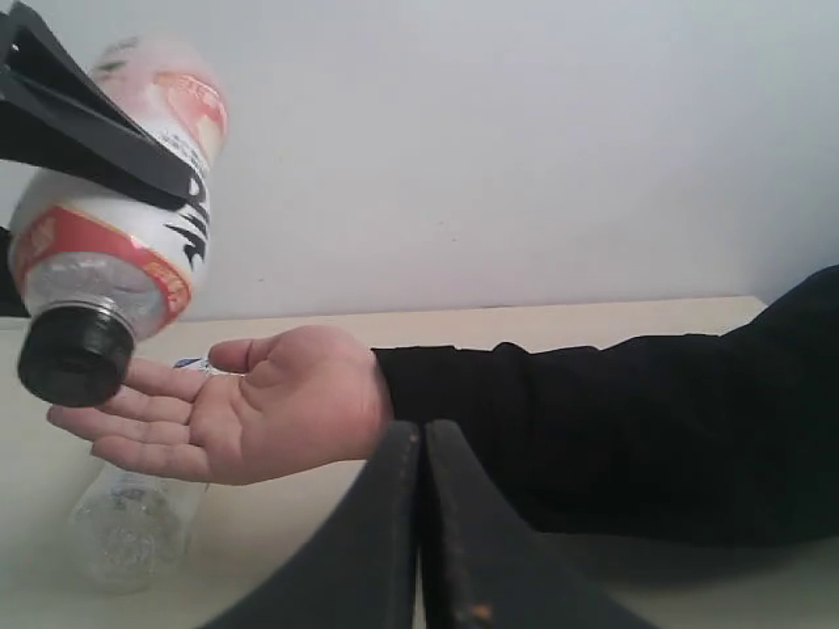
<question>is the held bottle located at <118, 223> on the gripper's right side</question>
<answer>nope</answer>
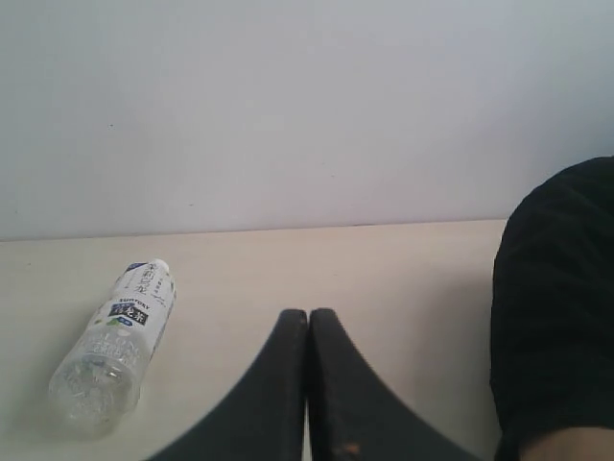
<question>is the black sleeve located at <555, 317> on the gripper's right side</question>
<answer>yep</answer>
